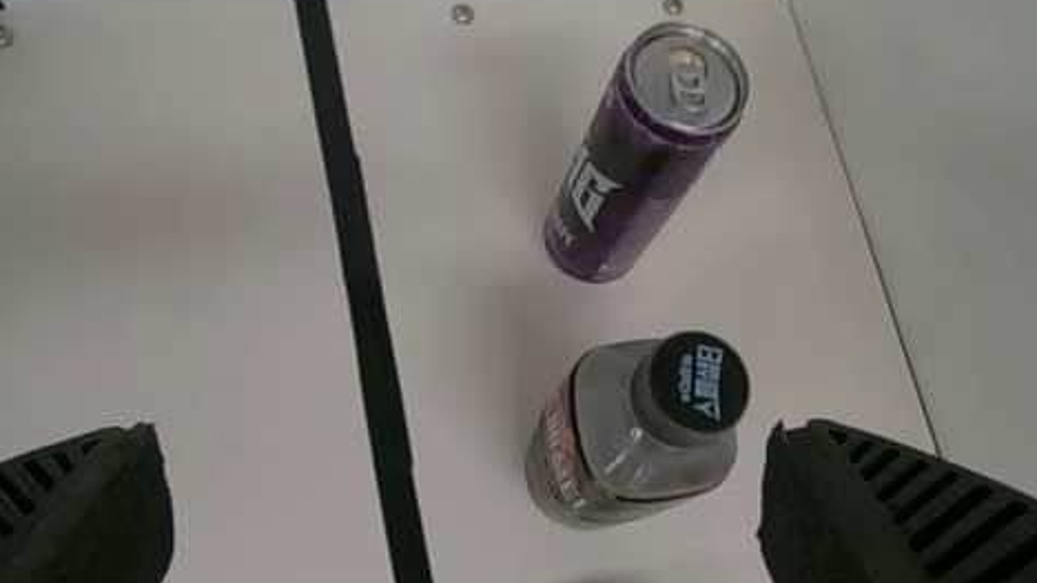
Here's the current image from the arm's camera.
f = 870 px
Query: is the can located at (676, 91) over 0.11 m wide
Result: No
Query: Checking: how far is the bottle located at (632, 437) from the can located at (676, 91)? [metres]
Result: 0.145 m
